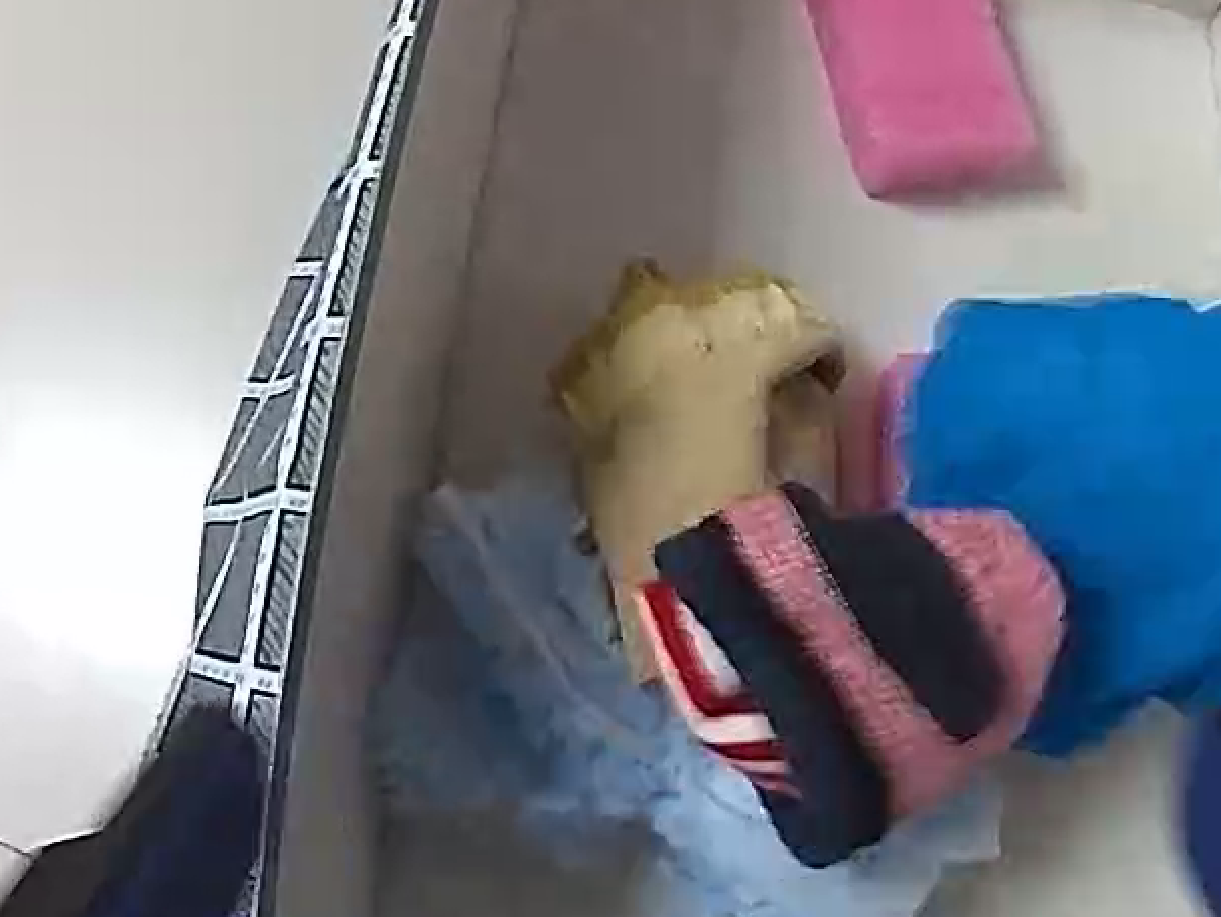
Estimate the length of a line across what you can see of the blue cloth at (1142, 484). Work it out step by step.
Physical size ≈ 8.0 cm
Edge pixels: (1142, 299), (1142, 702)
Apparent size = 702 − 299 = 403 px
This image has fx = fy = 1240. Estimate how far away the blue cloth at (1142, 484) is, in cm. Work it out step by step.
Distance from the camera = focal length × physical size ÷ apparent size = 1240 × 8.0 ÷ 403 = 24.6 cm
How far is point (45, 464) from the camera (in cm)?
81.7
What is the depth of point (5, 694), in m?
0.77
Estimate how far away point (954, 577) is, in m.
0.19
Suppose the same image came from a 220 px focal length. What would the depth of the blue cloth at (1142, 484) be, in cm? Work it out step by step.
Distance from the camera = focal length × physical size ÷ apparent size = 220 × 8.0 ÷ 403 = 4.4 cm
